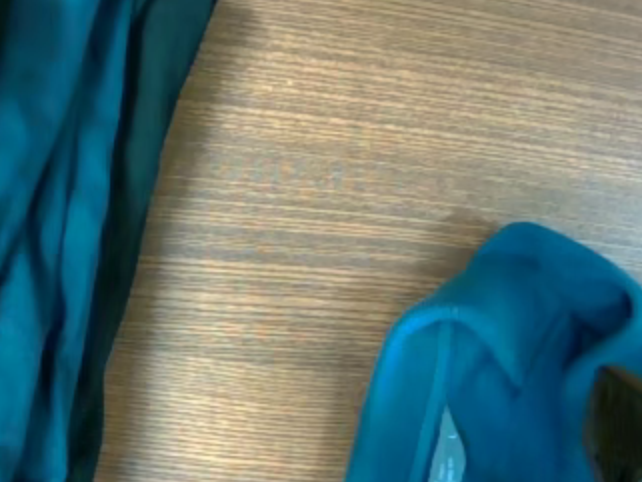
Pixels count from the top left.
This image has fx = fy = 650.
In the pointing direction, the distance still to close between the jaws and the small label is 120 mm.
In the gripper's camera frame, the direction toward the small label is down.
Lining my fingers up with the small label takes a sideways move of 73 mm to the right.
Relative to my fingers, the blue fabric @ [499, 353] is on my right.
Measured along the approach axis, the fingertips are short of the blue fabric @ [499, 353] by 128 mm.
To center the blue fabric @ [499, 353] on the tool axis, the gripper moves 89 mm to the right and 107 mm down.
